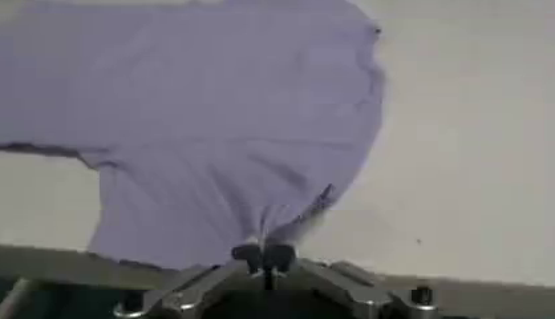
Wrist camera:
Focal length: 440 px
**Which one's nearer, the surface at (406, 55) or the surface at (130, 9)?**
surface at (406, 55)

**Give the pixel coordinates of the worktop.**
(526, 145)

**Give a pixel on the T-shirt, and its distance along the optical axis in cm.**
(222, 93), 42.3 centimeters

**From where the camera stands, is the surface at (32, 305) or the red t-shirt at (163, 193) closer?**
Not in view.

